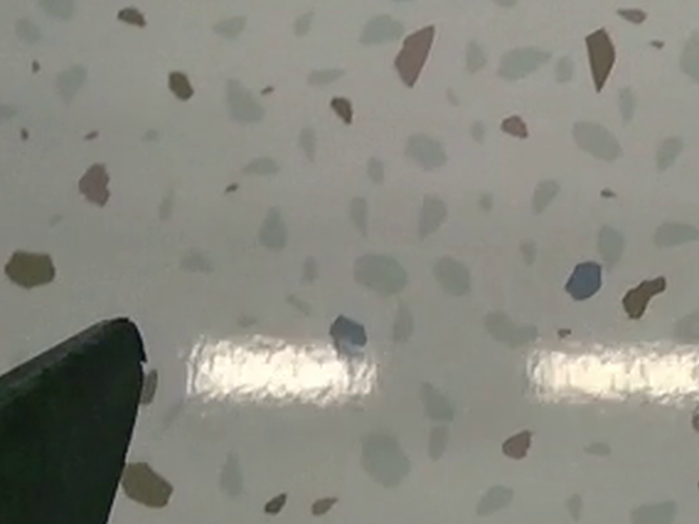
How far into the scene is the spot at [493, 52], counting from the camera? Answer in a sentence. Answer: The spot at [493, 52] sits 37.4 cm from the camera.
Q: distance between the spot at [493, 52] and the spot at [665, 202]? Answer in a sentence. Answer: As the crow flies, the spot at [493, 52] to the spot at [665, 202] is 9.0 cm.
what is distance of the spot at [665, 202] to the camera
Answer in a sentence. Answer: The camera depth at the spot at [665, 202] is 35.0 cm.
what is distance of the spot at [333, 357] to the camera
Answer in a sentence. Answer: The z-distance from the camera to the spot at [333, 357] is 35.4 cm.
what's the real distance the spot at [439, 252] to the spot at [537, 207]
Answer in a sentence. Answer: A string stretched from the spot at [439, 252] to the spot at [537, 207] would measure 4.1 cm.
